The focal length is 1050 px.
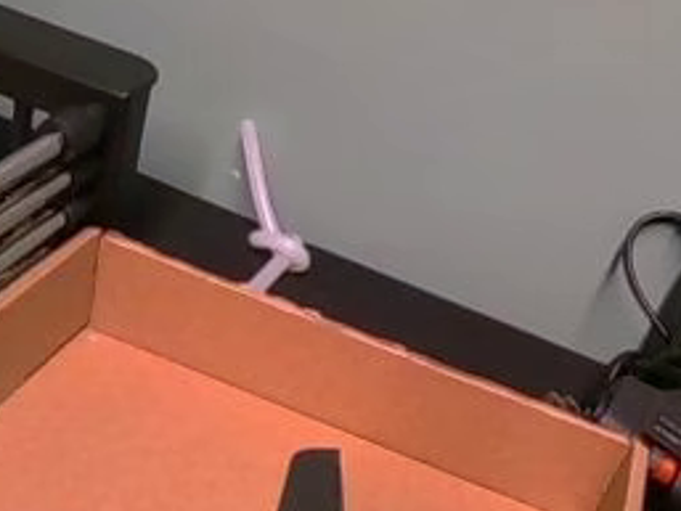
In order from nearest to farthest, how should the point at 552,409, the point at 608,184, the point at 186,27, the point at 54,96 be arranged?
the point at 552,409 < the point at 54,96 < the point at 608,184 < the point at 186,27

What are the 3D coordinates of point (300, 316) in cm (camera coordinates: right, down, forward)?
(-1.2, 2.0, 35.6)

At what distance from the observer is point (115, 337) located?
0.387m

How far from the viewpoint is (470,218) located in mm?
440

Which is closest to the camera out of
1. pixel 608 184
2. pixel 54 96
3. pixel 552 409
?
pixel 552 409

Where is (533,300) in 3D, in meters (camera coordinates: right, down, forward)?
(0.083, 0.019, 0.445)

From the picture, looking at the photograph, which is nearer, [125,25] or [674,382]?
[674,382]

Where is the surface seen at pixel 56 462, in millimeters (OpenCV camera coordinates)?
(-83, 61, 335)

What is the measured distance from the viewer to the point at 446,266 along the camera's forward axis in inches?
17.88

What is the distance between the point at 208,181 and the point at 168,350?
4.80 inches

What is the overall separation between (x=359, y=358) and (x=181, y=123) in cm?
17.2

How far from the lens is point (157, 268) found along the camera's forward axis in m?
0.368

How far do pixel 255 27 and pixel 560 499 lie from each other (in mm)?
228

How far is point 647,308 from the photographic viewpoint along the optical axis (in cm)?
40.9

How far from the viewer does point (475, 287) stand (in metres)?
0.453

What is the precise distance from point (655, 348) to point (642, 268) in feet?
0.120

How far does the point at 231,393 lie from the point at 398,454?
6.1 centimetres

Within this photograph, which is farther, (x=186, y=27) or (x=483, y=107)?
(x=186, y=27)

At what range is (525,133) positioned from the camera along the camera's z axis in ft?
1.356

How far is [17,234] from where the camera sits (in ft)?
1.124

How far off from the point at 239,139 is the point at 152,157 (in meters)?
0.047

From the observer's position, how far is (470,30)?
40.4 centimetres
